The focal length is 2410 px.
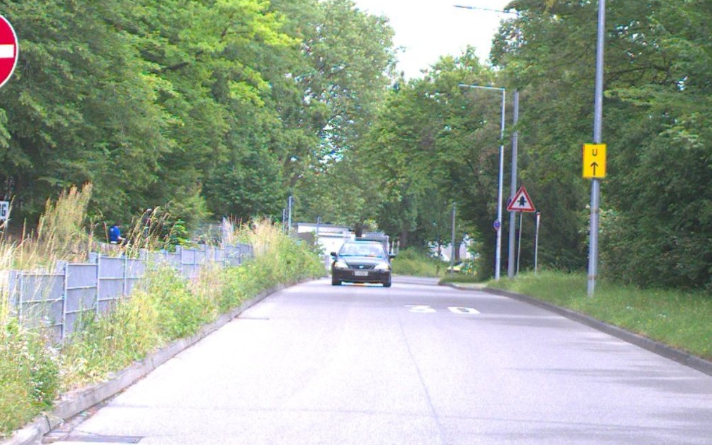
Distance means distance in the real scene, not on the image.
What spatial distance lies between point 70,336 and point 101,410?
1131 millimetres

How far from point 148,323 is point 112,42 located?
162ft

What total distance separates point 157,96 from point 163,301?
151ft

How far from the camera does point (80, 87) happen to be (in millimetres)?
68778

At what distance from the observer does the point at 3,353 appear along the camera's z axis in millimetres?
15684

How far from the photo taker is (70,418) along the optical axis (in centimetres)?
1654

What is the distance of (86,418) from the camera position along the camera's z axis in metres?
17.1

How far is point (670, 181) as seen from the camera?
4466cm

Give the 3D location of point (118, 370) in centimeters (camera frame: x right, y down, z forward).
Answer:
(-194, 120, 1970)

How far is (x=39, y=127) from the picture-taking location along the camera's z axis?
6806 cm

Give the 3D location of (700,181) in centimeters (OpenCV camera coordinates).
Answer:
(619, -74, 4324)

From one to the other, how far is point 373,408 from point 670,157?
979 inches

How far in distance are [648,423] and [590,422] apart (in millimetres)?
457

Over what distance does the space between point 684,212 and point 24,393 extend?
1204 inches

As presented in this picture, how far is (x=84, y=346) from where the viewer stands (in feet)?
64.6

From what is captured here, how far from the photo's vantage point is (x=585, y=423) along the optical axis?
714 inches

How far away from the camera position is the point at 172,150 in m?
73.2

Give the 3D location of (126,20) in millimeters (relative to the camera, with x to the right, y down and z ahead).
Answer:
(-6717, -5875, 70577)
